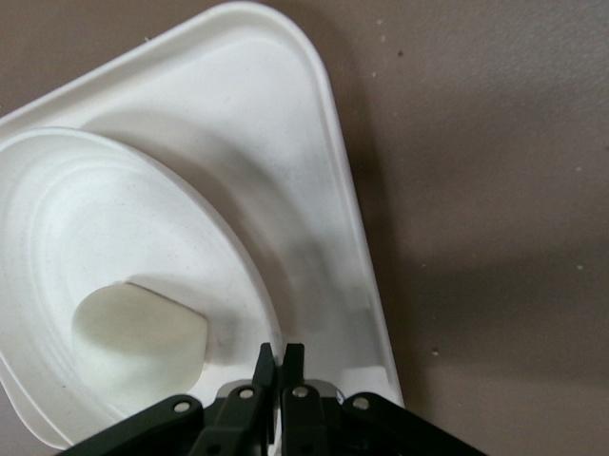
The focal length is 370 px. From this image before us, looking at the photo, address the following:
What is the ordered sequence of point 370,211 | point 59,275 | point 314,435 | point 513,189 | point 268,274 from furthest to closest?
point 59,275 → point 268,274 → point 370,211 → point 513,189 → point 314,435

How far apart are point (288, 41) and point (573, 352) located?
14.7 centimetres

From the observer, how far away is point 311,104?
0.438 ft

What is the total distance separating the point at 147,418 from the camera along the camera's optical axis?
0.10 m

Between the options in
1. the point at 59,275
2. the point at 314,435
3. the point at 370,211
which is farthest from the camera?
the point at 59,275

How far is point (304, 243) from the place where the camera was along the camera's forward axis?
154 millimetres

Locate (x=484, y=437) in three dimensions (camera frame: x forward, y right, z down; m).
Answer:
(0.150, 0.073, 0.086)

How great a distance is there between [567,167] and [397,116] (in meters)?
0.05

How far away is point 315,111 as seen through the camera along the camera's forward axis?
13.4 centimetres

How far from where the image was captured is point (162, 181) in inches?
6.46

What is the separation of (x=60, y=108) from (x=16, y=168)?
0.118 feet

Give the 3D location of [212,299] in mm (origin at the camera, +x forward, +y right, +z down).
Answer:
(184, -47, 35)

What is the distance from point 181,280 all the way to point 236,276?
0.113ft

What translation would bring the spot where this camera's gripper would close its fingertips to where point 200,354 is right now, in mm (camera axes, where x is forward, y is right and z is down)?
(23, -43, 4)

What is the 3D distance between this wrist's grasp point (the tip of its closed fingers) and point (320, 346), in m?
0.02

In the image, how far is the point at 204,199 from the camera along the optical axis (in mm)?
156

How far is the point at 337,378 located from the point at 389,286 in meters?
0.06

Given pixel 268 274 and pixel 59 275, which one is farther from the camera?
pixel 59 275

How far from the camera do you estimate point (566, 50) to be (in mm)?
103

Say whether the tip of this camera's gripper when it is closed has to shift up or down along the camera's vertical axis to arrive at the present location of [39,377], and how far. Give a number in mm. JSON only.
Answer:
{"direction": "down", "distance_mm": 35}

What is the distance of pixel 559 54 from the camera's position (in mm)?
104

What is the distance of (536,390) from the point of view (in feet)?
0.45

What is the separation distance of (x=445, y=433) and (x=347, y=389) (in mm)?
78

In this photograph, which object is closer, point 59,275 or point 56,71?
point 56,71

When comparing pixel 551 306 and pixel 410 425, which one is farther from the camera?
pixel 551 306

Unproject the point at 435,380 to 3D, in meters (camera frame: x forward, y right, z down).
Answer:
(0.151, 0.053, 0.062)

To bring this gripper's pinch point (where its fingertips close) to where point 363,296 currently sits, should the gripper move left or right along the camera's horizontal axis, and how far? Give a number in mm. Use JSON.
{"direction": "right", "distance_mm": 34}
